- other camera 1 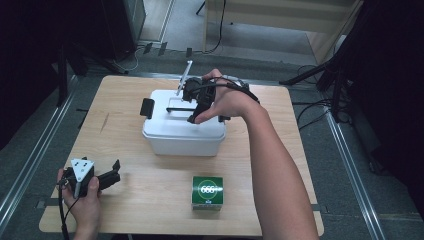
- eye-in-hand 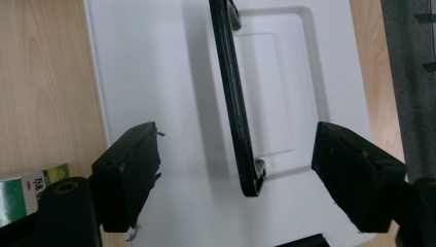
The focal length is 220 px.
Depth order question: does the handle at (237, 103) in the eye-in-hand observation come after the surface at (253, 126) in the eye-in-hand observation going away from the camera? no
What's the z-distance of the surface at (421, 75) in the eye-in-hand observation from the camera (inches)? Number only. 42.3
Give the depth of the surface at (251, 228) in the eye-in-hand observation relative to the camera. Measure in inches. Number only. 5.5
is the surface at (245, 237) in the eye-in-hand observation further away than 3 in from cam yes
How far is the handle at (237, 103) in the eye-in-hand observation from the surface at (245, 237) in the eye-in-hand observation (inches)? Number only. 3.4
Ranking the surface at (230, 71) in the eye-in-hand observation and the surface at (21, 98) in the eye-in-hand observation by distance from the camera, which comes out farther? surface at (21, 98) in the eye-in-hand observation
